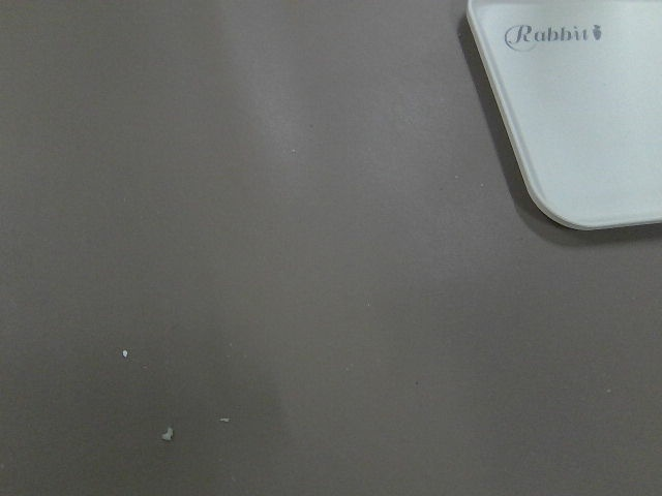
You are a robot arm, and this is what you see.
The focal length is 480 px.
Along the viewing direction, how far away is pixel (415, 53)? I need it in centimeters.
It's roughly 35.8 cm from the lens.
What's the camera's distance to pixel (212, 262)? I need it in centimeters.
I'd say 27.8 cm.
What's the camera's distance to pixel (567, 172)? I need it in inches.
Looks like 12.7 in.
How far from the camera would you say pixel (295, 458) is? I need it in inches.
9.5 in, roughly.
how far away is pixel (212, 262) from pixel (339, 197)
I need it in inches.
Around 3.5 in.
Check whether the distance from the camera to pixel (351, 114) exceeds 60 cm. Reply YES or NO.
NO
